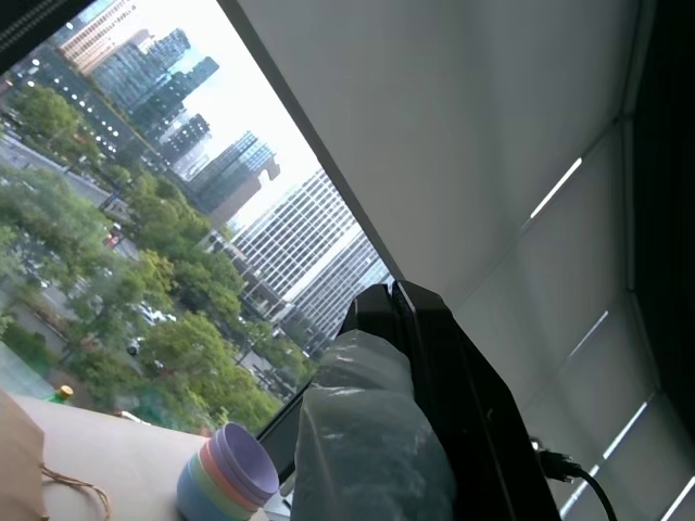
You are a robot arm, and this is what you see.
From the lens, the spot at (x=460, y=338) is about 72 millimetres away.
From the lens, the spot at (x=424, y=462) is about 68 millimetres away.
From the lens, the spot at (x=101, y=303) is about 998 millimetres away.
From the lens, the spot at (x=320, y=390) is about 71 millimetres away.
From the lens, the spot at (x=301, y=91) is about 915 millimetres away.
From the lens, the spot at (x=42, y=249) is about 905 millimetres away.
